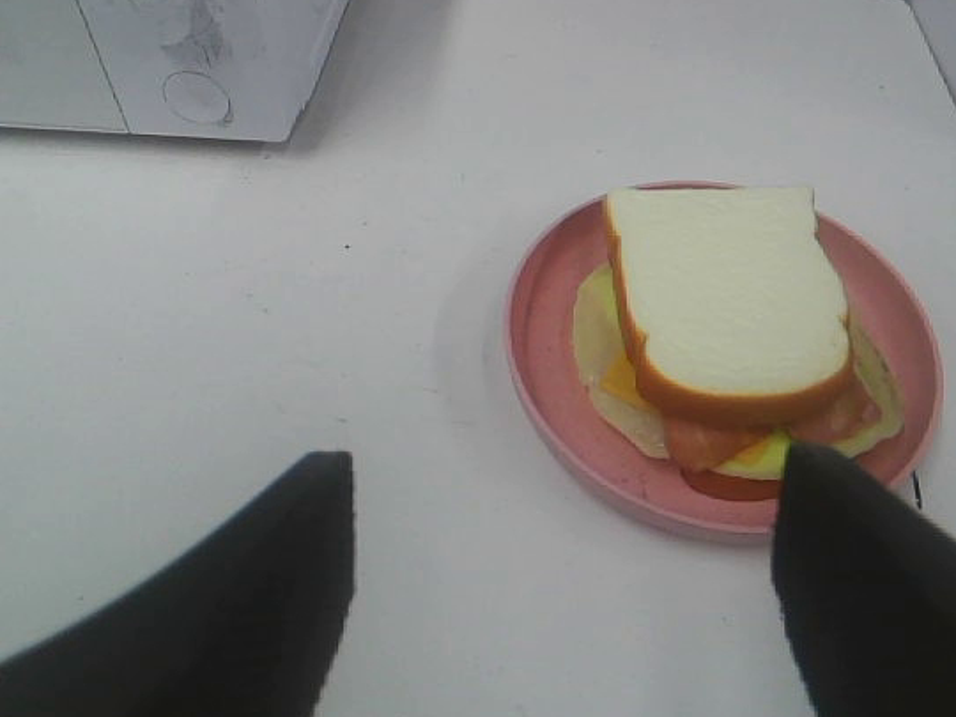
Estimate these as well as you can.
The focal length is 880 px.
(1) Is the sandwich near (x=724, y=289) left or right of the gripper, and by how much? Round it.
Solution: 8 centimetres right, approximately.
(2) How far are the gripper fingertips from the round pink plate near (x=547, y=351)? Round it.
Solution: I estimate 31 centimetres.
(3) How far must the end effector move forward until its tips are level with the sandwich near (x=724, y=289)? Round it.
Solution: Around 27 centimetres to go.
